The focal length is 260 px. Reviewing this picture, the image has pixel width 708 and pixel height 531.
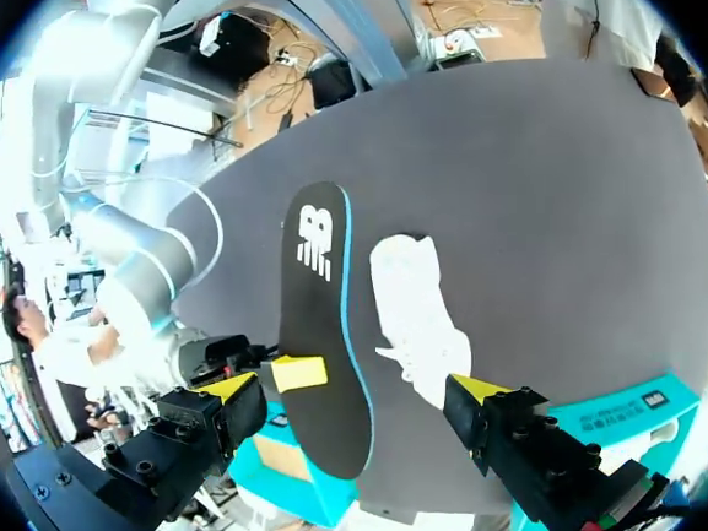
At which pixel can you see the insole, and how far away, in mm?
(325, 335), 182 mm

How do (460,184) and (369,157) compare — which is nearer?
(460,184)

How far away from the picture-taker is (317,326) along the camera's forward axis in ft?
0.612

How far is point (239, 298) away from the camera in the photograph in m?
0.615

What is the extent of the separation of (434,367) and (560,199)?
12.95 inches

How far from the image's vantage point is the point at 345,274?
17.5 centimetres

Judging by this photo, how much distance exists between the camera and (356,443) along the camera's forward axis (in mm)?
172

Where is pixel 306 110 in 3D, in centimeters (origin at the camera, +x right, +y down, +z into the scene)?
(-29.8, -97.7, 140.9)

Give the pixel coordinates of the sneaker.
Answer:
(417,317)

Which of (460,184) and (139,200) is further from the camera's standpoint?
(139,200)

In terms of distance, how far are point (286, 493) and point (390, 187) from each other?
32.64 inches

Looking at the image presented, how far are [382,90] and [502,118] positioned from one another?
0.233 meters

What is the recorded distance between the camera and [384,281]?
0.353 metres

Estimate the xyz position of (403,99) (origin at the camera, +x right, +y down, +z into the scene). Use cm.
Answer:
(9.1, -31.1, 40.9)

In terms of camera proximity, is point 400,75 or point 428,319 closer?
point 428,319

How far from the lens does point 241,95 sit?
1.676 m

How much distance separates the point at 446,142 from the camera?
0.384 metres

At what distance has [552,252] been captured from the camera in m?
0.318

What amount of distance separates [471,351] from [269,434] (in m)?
0.426
